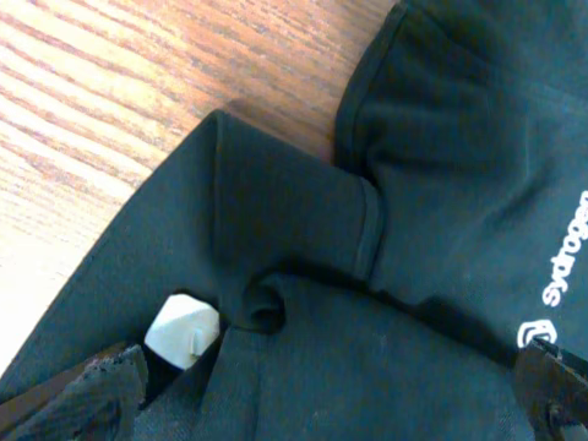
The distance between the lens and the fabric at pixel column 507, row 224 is 0.203 m.
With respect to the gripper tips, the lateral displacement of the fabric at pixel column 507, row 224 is 0.090 m to the right.
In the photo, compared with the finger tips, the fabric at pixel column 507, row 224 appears higher.
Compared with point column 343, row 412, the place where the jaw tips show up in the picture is higher.
